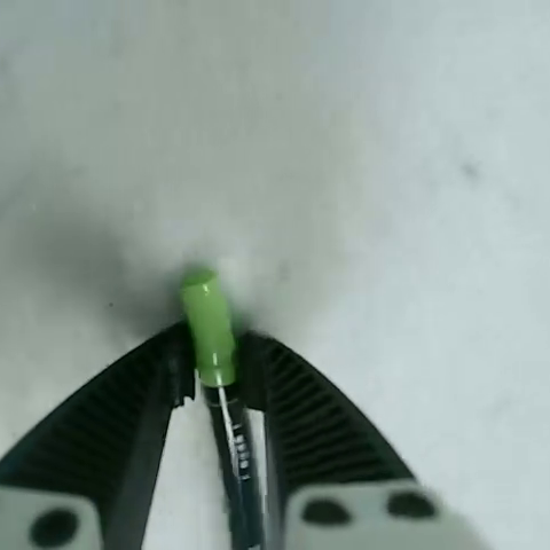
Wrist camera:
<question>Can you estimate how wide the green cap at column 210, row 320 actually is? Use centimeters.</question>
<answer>roughly 1.0 cm</answer>
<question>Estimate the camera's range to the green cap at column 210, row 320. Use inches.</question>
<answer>roughly 5.3 in</answer>
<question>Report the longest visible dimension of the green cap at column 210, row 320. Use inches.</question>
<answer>roughly 1.2 in</answer>
